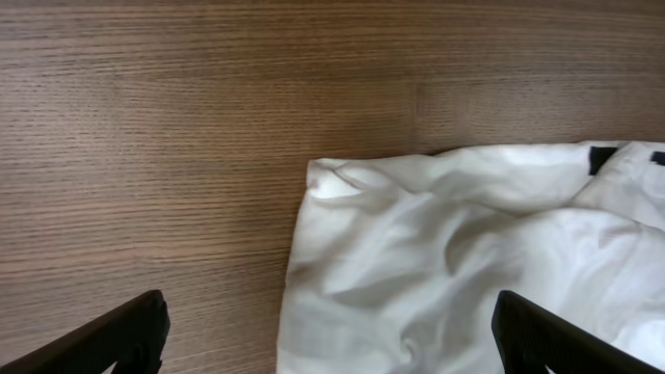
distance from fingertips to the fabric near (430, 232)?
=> 140 millimetres
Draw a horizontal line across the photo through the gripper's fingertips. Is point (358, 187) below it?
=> no
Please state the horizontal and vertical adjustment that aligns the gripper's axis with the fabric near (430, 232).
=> 64 millimetres right; 50 millimetres down
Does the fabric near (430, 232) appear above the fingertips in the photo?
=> yes
